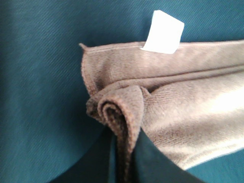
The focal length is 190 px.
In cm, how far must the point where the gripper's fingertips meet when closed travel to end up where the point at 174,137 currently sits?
5.1

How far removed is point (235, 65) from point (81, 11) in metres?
0.151

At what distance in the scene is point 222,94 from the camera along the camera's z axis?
167 millimetres

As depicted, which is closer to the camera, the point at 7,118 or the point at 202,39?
the point at 7,118

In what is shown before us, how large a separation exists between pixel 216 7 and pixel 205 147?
0.468ft

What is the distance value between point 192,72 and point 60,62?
11.7 cm

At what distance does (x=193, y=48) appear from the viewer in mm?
165

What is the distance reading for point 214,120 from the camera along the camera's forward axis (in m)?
0.167

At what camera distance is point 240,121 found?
0.574 feet

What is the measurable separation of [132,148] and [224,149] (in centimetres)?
12.8

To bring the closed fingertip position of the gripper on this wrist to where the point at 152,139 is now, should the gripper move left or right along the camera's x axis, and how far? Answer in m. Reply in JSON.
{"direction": "right", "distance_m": 0.024}

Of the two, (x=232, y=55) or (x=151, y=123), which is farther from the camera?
(x=232, y=55)

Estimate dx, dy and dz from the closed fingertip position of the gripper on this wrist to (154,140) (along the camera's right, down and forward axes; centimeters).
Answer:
(2.5, 1.1, 2.2)

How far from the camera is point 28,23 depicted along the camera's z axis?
0.526ft

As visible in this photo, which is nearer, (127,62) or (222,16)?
(127,62)

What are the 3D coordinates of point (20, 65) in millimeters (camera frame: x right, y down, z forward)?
(-84, -15, 159)

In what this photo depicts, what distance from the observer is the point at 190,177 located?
0.061 metres

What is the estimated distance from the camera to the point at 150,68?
0.505ft

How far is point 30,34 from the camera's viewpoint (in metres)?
0.161

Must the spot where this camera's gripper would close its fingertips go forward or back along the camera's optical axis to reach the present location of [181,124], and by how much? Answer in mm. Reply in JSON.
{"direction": "forward", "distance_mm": 32}

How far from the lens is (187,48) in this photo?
6.46 inches

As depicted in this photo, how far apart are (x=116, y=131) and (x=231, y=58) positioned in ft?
0.464

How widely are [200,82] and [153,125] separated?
2.31 inches

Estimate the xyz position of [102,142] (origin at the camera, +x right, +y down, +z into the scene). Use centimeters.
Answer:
(-0.9, 2.7, 8.7)

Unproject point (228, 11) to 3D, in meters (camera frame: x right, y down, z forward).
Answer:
(0.114, -0.077, 0.202)
